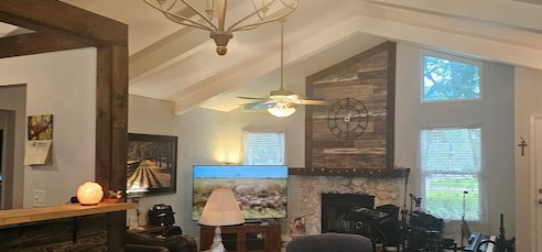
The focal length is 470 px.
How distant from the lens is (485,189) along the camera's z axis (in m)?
6.56

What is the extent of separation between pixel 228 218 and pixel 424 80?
14.2ft

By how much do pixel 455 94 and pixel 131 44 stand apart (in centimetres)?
457

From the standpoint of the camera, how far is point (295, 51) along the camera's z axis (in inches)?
252

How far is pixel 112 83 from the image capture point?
3.55 meters

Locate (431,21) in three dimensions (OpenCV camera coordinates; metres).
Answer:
(1.85, -1.21, 5.44)

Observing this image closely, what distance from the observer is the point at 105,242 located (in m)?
3.46

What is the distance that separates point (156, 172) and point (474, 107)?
4663 mm

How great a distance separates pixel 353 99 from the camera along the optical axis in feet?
24.7

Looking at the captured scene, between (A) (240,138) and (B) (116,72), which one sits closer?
(B) (116,72)

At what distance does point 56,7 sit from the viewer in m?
3.14

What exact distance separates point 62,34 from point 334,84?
200 inches

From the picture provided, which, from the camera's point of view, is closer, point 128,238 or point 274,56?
point 128,238

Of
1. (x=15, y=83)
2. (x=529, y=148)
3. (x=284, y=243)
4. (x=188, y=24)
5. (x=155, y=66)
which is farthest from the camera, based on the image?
(x=284, y=243)

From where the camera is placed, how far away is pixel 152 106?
6935 mm

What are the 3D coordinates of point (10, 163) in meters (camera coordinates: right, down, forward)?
(-3.41, 0.49, 6.32)

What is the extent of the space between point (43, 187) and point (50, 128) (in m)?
0.49

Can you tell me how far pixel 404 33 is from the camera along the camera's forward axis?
19.2 feet

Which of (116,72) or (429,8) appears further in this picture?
(429,8)

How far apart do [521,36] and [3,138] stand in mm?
6429

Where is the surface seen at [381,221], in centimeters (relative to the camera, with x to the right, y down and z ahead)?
(144, 124, 607)

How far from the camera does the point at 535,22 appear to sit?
3.97 m

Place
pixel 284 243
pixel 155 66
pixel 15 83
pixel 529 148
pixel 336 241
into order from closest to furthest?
1. pixel 336 241
2. pixel 15 83
3. pixel 155 66
4. pixel 529 148
5. pixel 284 243
